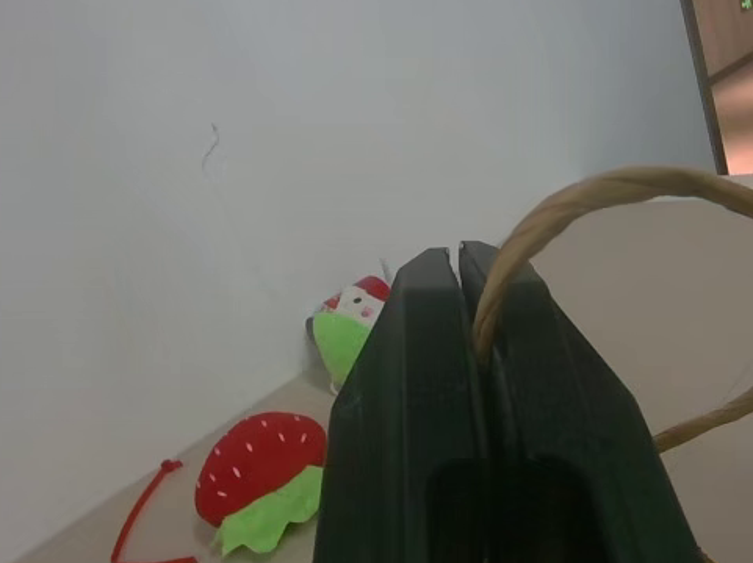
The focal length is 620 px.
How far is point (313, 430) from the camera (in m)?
0.437
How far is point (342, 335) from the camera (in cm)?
54.4
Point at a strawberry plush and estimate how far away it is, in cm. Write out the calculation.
Position in the image: (262, 474)
Opposite edges: (259, 415), (259, 552)
Apparent span = 552 − 415 = 137 px
Actual span ≈ 9.1 cm
Depth = focal length × actual span / apparent span = 620 × 9.1 / 137 = 41.2 cm
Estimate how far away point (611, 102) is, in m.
0.954
